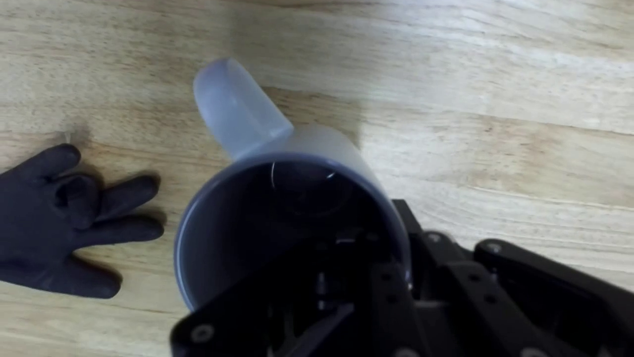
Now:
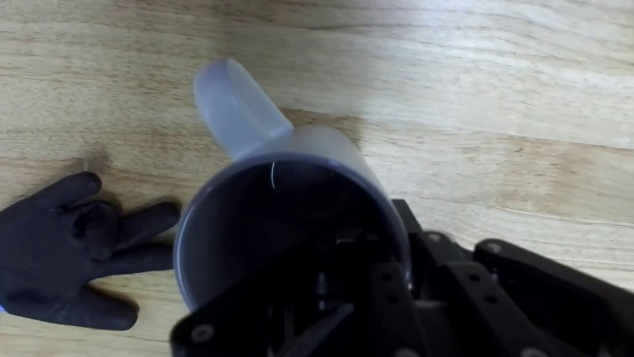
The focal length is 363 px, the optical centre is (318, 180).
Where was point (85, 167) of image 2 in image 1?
[67, 141]
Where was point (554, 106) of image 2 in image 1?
[524, 86]
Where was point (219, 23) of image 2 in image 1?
[192, 0]
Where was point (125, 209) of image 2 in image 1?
[106, 182]
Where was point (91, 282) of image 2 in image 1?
[75, 252]
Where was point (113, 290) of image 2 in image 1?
[97, 260]
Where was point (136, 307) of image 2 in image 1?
[120, 277]
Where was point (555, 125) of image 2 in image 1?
[524, 105]
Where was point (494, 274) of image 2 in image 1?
on the gripper
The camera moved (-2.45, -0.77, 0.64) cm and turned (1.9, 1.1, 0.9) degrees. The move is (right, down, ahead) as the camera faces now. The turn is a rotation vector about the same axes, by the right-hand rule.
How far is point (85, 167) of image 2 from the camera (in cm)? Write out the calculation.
Same point in image 1: (67, 141)
Lens distortion: small
With the camera's turn undone = (67, 141) rotated by (-1.9, -1.1, -0.9) degrees = (57, 157)
Shift in x = 57 - 85 = -28 px
Pixels from centre = 57 - 318 = -261 px
Depth = (focal length × move right - pixels from centre × move ahead) / shift = (363 × (-2.45) - (-261) × 0.64) / (-28) = (-889.35 - (-167.04)) / (-28) = -722.31 / (-28) = 25.8 cm
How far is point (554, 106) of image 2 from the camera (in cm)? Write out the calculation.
Same point in image 1: (524, 86)
Lens distortion: small
With the camera's turn undone = (524, 86) rotated by (-1.9, -1.1, -0.9) degrees = (512, 97)
Shift in x = 512 - 554 = -42 px
Pixels from centre = 512 - 318 = 194 px
Depth = (focal length × move right - pixels from centre × move ahead) / shift = (363 × (-2.45) - 194 × 0.64) / (-42) = (-889.35 - 124.16) / (-42) = -1013.51 / (-42) = 24.1 cm
